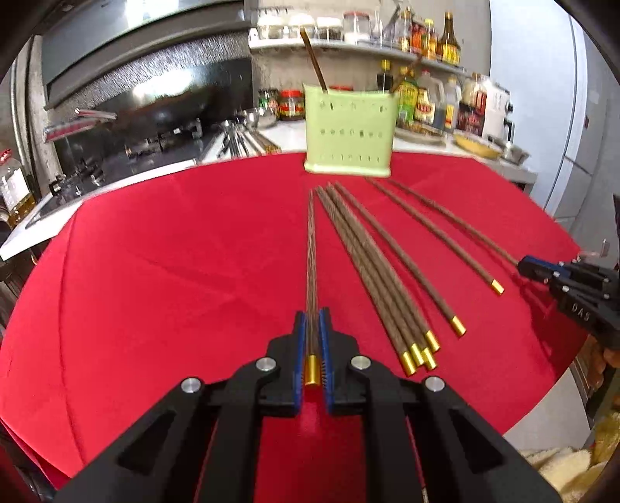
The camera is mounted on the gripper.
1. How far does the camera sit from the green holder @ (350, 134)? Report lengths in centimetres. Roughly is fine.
31 cm
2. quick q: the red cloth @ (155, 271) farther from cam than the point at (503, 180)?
no
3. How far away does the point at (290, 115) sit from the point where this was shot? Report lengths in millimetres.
688 mm
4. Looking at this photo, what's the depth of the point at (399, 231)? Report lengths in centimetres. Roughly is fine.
25 cm
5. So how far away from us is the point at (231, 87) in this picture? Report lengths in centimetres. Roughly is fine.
62 cm
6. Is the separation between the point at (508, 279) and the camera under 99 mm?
no
